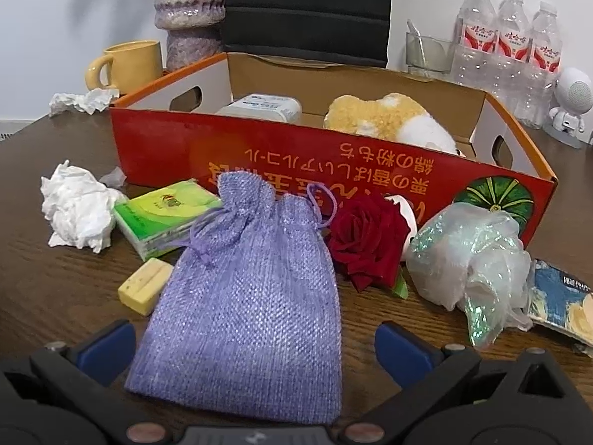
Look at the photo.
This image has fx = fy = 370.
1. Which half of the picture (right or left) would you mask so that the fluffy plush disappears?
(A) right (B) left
(A)
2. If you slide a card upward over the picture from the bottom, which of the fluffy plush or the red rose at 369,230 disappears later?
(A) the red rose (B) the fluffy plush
(B)
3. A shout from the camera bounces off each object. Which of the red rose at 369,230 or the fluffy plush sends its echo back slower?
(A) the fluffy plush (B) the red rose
(A)
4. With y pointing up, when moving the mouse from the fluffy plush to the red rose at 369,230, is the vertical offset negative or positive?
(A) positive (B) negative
(B)
